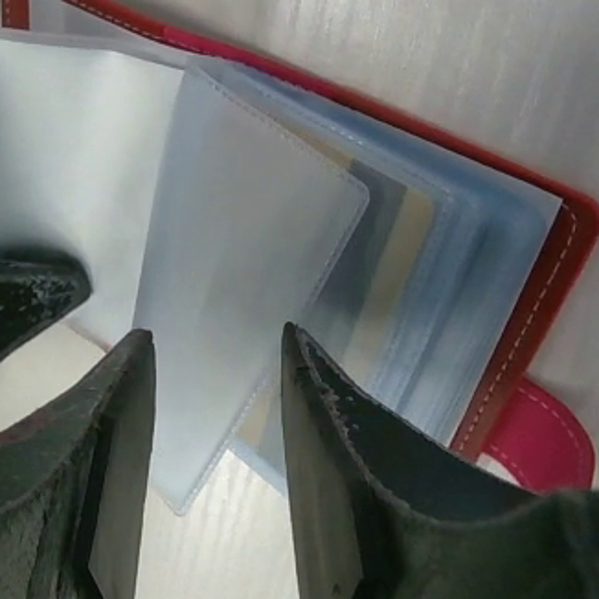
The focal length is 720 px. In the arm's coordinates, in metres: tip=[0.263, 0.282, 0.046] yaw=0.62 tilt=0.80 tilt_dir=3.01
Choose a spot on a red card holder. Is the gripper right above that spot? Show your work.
Red card holder: pixel (557, 451)
Going straight down, the gripper lands at: (275, 308)
Offset right in the picture ≈ 0.062 m
Offset up in the picture ≈ -0.018 m
Picture right, in the arm's axes = (cos(yaw), sin(yaw)) = (cos(0.62), sin(0.62)) = (0.814, 0.581)
Picture up, in the arm's axes = (-sin(yaw), cos(yaw)) = (-0.581, 0.814)
Move = offset right · picture right + offset up · picture up = 0.062 · (0.814, 0.581) + (-0.018) · (-0.581, 0.814) = (0.061, 0.021) m
Goal = tip + move = (0.263, 0.282) + (0.061, 0.021) = (0.324, 0.303) m
Distance to move = √(0.061² + 0.021²) = 0.065 m
Lined up (within 0.02 m)? 0.065 ≥ 0.02, so no
